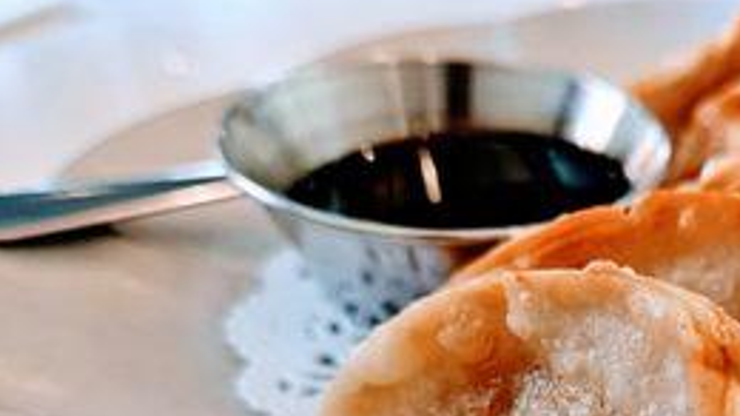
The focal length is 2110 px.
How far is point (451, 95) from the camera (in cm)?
35.3
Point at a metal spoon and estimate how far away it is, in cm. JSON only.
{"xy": [89, 203], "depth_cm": 33.3}
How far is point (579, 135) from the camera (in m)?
0.35
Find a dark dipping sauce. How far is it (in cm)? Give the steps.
Location: (462, 180)
Opposite edges: (286, 189), (624, 175)
Size in the image = sqrt((624 - 286)^2 + (189 - 175)^2) = 338 px
True size: about 5.3 cm
Distance = focal length * true size / size in the image = 2110 * 5.3 / 338 = 33.1 cm
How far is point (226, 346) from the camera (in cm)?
31.8
